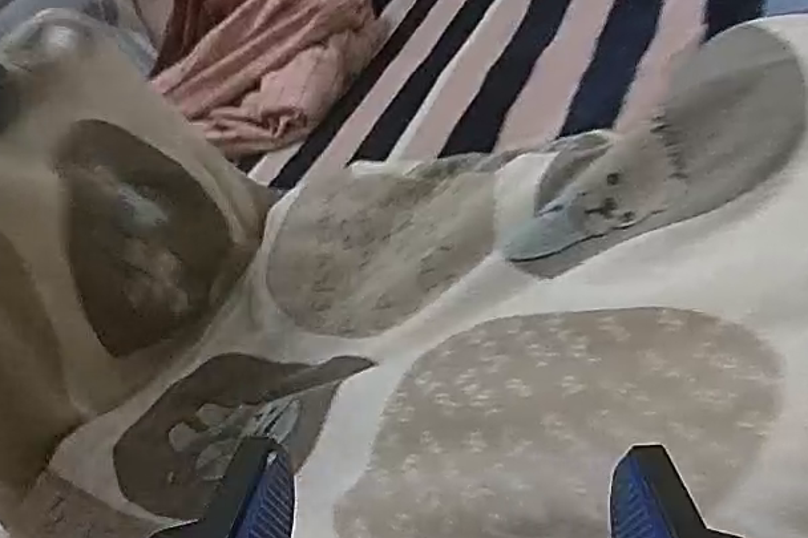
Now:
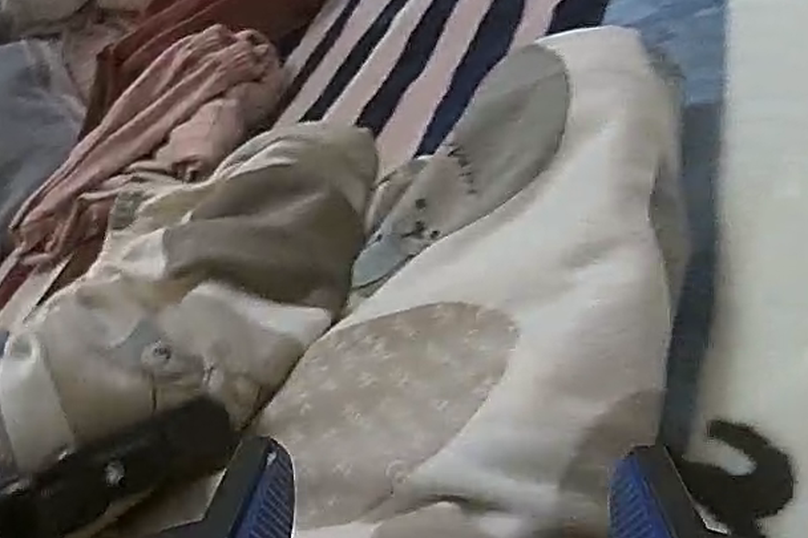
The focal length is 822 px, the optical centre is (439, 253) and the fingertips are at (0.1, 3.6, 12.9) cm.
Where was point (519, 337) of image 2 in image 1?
[782, 364]
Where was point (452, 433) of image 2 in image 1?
[732, 477]
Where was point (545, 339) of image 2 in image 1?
out of view
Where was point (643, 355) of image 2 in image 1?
out of view
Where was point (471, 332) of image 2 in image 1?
[705, 346]
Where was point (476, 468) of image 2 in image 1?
[770, 523]
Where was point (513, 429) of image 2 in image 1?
[803, 477]
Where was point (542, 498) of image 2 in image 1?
out of view
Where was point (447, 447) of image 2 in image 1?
[733, 494]
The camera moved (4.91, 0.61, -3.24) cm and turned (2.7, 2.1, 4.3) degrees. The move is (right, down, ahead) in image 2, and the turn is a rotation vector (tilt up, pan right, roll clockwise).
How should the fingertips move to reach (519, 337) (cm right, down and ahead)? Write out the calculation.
In image 1: (782, 364)
Lens distortion: too large to triangulate
Depth by eye: about 19.3 cm
Right of the camera = (x - centre x) * depth / focal length = (519 - 439) * 19.3 / 822 = 1.9 cm
Down from the camera = (y - centre y) * depth / focal length = (337 - 253) * 19.3 / 822 = 2.0 cm
Offset = (right, down, depth) - fingertips = (1.9, 2.0, 19.3) - (0.1, 3.6, 12.9) = (1.8, -1.6, 6.4) cm
Between the fingers? no
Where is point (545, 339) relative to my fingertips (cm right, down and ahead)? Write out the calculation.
In image 1: out of view, so can't triangulate
Depth by eye: about 18.7 cm
Right of the camera = (x - centre x) * depth / focal length = (545 - 439) * 18.7 / 822 = 2.4 cm
Down from the camera = (y - centre y) * depth / focal length = (339 - 253) * 18.7 / 822 = 2.0 cm
Offset = (right, down, depth) - fingertips = (2.4, 2.0, 18.7) - (0.1, 3.6, 12.9) = (2.3, -1.6, 5.8) cm
Between the fingers? no
